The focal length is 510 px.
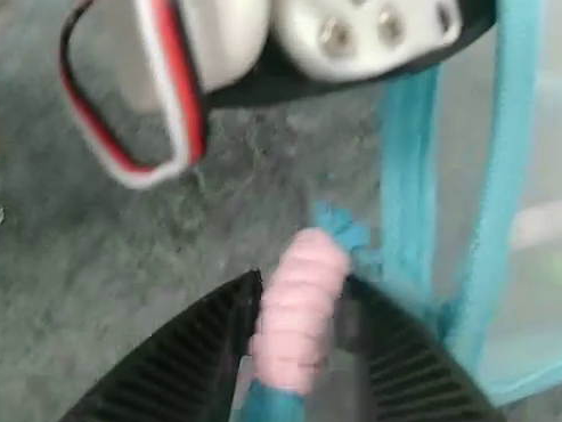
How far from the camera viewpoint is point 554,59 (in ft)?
0.729

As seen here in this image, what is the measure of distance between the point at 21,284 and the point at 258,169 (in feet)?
0.323

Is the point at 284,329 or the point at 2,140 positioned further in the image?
the point at 2,140

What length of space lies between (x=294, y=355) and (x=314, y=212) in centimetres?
10.1

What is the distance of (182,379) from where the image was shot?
0.311ft

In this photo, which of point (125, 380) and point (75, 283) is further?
point (75, 283)

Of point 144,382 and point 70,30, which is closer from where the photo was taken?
point 144,382

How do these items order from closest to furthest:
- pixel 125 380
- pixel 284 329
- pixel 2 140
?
pixel 125 380 < pixel 284 329 < pixel 2 140

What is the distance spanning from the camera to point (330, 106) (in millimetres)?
210

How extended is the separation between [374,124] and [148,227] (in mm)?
100

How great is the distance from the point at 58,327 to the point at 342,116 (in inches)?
5.41

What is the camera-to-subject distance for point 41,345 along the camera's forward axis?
20.0cm

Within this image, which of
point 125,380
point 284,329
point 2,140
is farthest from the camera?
point 2,140

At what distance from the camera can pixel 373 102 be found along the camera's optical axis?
0.696 feet

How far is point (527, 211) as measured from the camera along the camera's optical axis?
0.725ft

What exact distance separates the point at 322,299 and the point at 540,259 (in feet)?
0.480

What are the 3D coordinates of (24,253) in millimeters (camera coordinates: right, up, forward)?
(-95, -16, 198)

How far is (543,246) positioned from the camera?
0.729ft

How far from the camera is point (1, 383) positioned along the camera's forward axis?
0.199m

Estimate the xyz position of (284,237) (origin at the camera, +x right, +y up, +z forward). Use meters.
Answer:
(0.001, -0.011, 0.209)

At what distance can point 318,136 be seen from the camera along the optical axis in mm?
209

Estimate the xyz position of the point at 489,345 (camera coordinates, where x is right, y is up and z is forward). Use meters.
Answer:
(0.091, -0.058, 0.220)

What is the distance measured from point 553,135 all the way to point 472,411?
17.9 cm
